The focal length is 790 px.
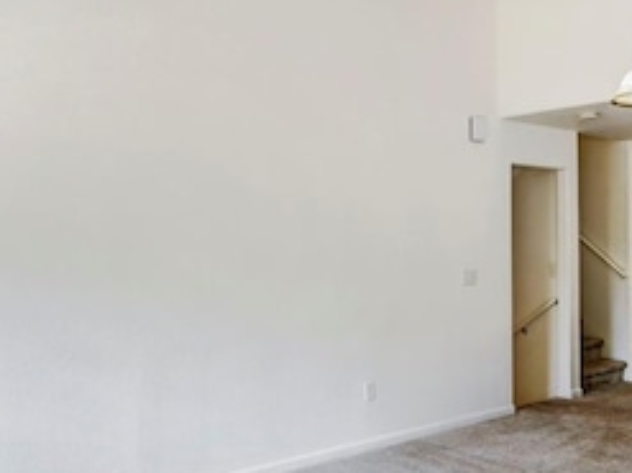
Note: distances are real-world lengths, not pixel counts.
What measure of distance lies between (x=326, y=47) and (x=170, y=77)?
1.17 meters

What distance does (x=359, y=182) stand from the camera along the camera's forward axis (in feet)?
17.3

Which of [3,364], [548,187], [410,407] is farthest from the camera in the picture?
[548,187]

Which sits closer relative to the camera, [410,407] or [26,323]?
[26,323]

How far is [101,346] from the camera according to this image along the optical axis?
13.5 ft

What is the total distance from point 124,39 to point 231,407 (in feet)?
6.96

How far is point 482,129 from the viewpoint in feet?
20.0

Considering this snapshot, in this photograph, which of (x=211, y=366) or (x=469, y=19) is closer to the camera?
(x=211, y=366)

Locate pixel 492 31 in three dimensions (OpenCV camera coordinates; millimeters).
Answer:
(1390, -1597, 6178)

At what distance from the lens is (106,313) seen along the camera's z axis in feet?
13.6

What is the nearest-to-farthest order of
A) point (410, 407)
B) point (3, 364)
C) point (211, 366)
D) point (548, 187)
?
point (3, 364), point (211, 366), point (410, 407), point (548, 187)

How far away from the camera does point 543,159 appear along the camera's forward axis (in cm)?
664

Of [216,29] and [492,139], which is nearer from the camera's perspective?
[216,29]

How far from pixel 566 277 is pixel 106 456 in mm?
4304

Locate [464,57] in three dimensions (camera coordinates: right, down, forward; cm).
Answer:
(113, -135, 598)

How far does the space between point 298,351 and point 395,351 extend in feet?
2.85

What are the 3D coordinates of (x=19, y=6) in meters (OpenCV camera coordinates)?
(-1.41, -1.10, 3.89)

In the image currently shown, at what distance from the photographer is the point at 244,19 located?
4.71 m

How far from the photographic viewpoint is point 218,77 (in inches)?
181

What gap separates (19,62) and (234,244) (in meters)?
1.49

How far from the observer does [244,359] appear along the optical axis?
468 centimetres

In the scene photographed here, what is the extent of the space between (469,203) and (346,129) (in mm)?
1342

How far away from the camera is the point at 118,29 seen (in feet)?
13.8
